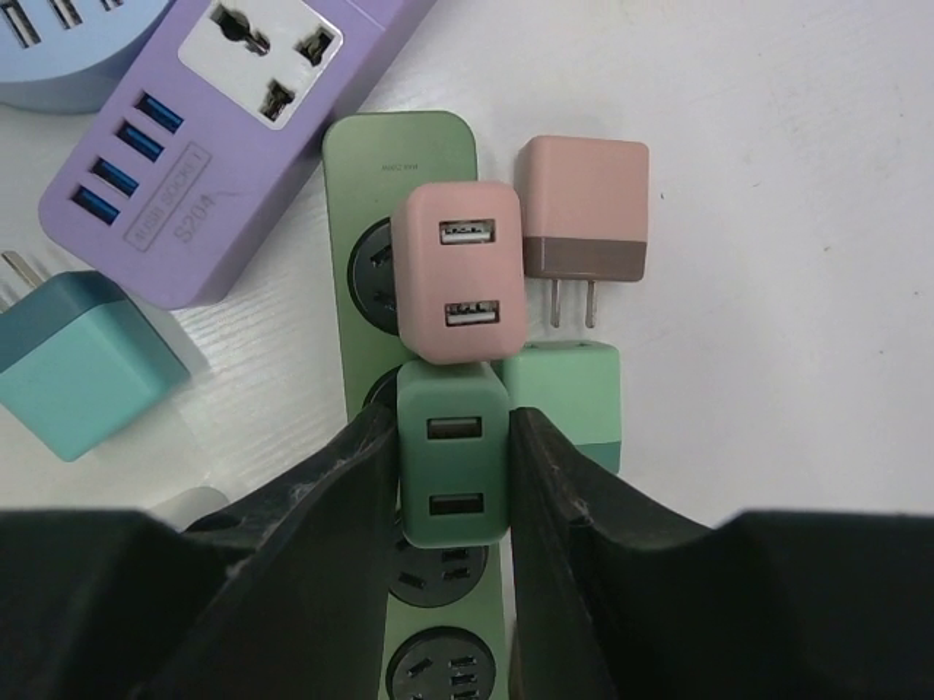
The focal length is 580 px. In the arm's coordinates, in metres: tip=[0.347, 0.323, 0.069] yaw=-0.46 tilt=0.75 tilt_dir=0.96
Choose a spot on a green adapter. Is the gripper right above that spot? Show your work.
Green adapter: pixel (456, 404)
Where the gripper would land: (453, 417)
Offset right in the image ≈ -0.003 m
Offset up in the image ≈ 0.009 m
Image right, in the arm's axes = (cos(yaw), sin(yaw)) = (cos(-0.46), sin(-0.46)) = (0.896, -0.444)
Image up, in the arm's axes = (-sin(yaw), cos(yaw)) = (0.444, 0.896)
Move = offset right × image right + offset up × image up = -0.003 × (0.896, -0.444) + 0.009 × (0.444, 0.896) = (0.001, 0.009) m
Target = tip + move = (0.347, 0.323) + (0.001, 0.009) = (0.348, 0.332) m
Length of the move = √(0.001² + 0.009²) = 0.009 m
Lined up (within 0.02 m)? 0.009 < 0.02, so yes
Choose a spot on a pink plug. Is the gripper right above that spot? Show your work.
Pink plug: pixel (456, 229)
Where the gripper would land: (453, 417)
Offset right in the image ≈ -0.002 m
Offset up in the image ≈ 0.047 m
Image right, in the arm's axes = (cos(yaw), sin(yaw)) = (cos(-0.46), sin(-0.46)) = (0.896, -0.444)
Image up, in the arm's axes = (-sin(yaw), cos(yaw)) = (0.444, 0.896)
Move = offset right × image right + offset up × image up = -0.002 × (0.896, -0.444) + 0.047 × (0.444, 0.896) = (0.019, 0.043) m
Target = tip + move = (0.347, 0.323) + (0.019, 0.043) = (0.366, 0.366) m
Length of the move = √(0.019² + 0.043²) = 0.047 m
Lined up (within 0.02 m)? 0.047 ≥ 0.02, so no
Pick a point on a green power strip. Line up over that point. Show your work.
Green power strip: pixel (381, 156)
Where the gripper would land: (453, 417)
Offset right in the image ≈ -0.018 m
Offset up in the image ≈ 0.070 m
Image right, in the arm's axes = (cos(yaw), sin(yaw)) = (cos(-0.46), sin(-0.46)) = (0.896, -0.444)
Image up, in the arm's axes = (-sin(yaw), cos(yaw)) = (0.444, 0.896)
Move = offset right × image right + offset up × image up = -0.018 × (0.896, -0.444) + 0.070 × (0.444, 0.896) = (0.015, 0.071) m
Target = tip + move = (0.347, 0.323) + (0.015, 0.071) = (0.362, 0.394) m
Length of the move = √(0.015² + 0.071²) = 0.073 m
Already lined up (within 0.02 m)? 0.073 ≥ 0.02, so no
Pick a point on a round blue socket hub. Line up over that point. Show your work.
Round blue socket hub: pixel (66, 50)
Where the gripper would land: (453, 417)
Offset right in the image ≈ -0.102 m
Offset up in the image ≈ 0.096 m
Image right, in the arm's axes = (cos(yaw), sin(yaw)) = (cos(-0.46), sin(-0.46)) = (0.896, -0.444)
Image up, in the arm's axes = (-sin(yaw), cos(yaw)) = (0.444, 0.896)
Move = offset right × image right + offset up × image up = -0.102 × (0.896, -0.444) + 0.096 × (0.444, 0.896) = (-0.049, 0.131) m
Target = tip + move = (0.347, 0.323) + (-0.049, 0.131) = (0.298, 0.454) m
Length of the move = √((-0.049)² + 0.131²) = 0.140 m
Already lined up (within 0.02 m)? 0.140 ≥ 0.02, so no
